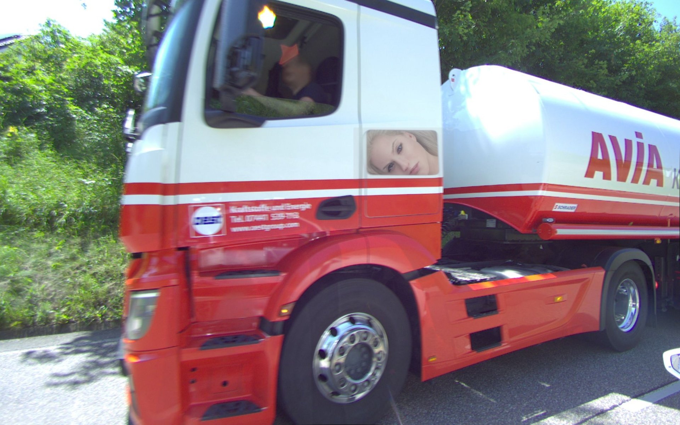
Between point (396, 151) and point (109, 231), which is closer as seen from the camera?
point (396, 151)

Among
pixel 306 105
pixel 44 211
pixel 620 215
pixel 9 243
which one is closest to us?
pixel 306 105

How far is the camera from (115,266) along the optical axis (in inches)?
212

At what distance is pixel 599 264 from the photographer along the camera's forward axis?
3867 millimetres

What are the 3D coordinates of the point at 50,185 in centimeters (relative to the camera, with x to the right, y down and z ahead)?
(-512, -51, 611)

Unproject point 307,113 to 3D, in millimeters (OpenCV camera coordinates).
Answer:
(-230, -648, 2312)

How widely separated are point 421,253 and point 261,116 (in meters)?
1.47

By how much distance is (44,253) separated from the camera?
17.2 feet

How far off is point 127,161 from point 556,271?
26.2 ft

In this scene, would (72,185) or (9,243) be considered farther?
(72,185)

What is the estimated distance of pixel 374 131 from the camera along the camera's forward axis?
2.55 meters

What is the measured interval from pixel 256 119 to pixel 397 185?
3.63 ft

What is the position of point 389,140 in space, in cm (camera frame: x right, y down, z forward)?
(34, -53, 258)

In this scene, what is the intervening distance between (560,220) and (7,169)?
28.4ft

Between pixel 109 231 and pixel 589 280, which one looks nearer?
pixel 589 280

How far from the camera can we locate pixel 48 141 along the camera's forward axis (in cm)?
715

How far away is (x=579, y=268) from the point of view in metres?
3.68

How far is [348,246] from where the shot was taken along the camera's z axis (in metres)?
2.69

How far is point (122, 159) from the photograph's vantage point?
739 cm

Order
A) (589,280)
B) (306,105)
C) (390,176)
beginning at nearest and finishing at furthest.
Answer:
(306,105) → (390,176) → (589,280)

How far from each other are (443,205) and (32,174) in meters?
7.10

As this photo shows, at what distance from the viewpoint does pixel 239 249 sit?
2.53 metres

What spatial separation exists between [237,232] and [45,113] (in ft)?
25.6
